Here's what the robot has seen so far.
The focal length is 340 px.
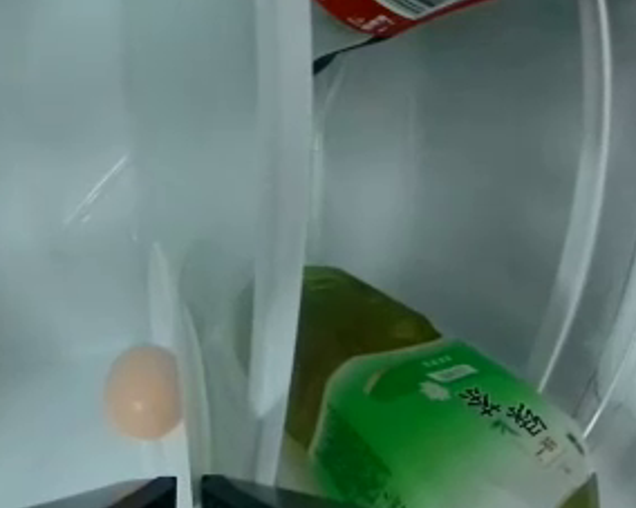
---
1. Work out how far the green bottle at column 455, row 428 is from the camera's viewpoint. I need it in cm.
13.2
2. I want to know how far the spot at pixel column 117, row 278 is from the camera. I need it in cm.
29.7
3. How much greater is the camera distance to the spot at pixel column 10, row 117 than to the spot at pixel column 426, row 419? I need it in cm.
7.8
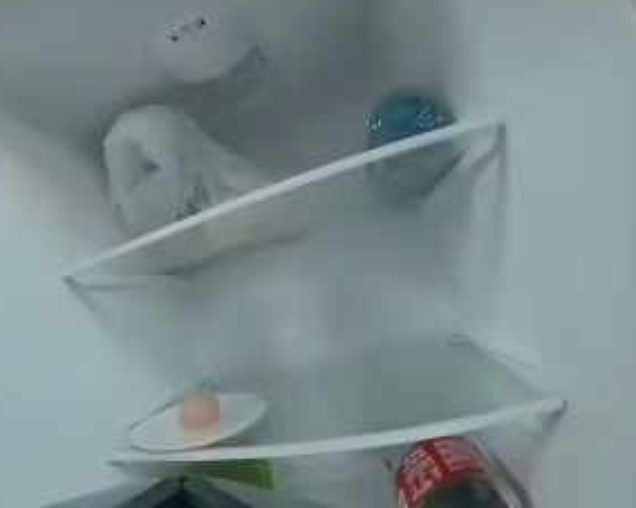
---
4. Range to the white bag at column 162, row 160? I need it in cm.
37.2
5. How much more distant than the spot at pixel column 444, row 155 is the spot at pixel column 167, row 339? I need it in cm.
10.7
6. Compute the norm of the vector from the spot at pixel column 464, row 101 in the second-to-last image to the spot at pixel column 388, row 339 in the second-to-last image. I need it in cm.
30.9
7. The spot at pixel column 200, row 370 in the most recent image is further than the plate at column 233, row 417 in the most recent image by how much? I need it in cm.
19.4
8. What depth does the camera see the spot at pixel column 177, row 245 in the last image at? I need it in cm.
43.9
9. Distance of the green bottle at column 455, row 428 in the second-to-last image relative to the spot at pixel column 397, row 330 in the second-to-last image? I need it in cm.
7.3
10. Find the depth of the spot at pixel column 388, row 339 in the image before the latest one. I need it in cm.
18.9
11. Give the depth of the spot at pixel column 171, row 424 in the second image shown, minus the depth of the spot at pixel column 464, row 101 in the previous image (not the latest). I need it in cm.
-6.8
